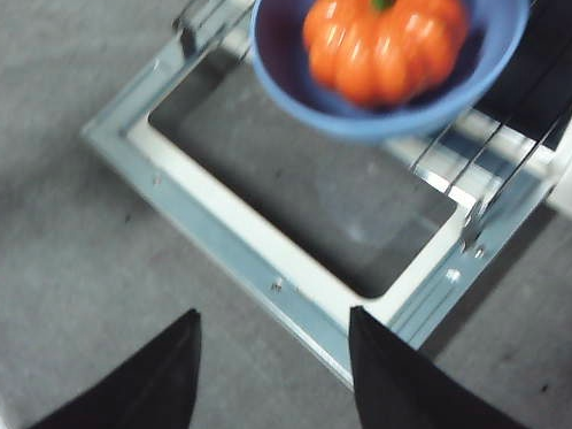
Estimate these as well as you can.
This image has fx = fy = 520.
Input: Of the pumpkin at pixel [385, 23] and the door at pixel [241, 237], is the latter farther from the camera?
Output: Yes.
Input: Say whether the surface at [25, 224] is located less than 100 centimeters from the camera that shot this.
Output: Yes.
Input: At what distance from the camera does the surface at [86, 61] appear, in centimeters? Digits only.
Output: 46.7
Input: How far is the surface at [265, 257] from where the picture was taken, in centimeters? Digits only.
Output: 32.7
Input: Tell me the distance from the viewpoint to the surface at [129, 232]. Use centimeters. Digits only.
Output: 39.3
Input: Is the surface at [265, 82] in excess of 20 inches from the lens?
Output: No.
